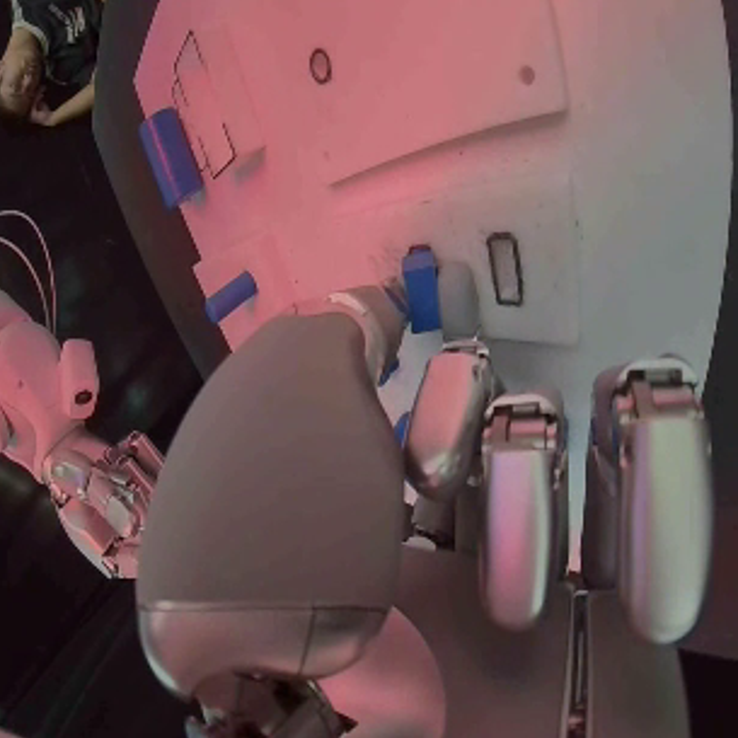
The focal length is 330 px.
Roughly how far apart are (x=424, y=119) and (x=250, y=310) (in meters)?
0.199

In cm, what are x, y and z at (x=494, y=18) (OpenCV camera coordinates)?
(3.5, -8.3, 7.0)

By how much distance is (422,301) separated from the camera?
0.127m

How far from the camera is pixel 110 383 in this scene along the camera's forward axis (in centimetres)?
91.8

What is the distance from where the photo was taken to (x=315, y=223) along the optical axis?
0.573ft

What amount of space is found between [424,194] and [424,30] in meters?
0.051

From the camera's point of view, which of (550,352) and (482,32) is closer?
(482,32)

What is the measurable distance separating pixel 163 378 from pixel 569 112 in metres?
1.253

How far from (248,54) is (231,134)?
0.118 feet

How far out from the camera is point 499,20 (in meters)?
0.070

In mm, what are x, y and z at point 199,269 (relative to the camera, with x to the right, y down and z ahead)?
(-165, -75, 291)

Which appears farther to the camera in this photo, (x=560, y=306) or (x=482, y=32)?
(x=560, y=306)

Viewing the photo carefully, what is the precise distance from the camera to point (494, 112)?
86 mm

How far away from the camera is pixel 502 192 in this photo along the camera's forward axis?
99 millimetres

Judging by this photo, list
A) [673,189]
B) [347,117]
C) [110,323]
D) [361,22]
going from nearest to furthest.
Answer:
[673,189] < [361,22] < [347,117] < [110,323]

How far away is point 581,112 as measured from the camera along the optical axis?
7.4 cm

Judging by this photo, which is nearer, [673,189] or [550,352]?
[673,189]

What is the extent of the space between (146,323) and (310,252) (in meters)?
1.046

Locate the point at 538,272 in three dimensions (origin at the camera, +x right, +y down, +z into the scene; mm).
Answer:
(60, -28, 105)

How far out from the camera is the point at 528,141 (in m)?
0.090

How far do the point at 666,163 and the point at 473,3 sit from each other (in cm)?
7.0

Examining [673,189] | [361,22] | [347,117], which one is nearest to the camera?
[673,189]

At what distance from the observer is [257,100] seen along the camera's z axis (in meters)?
0.150
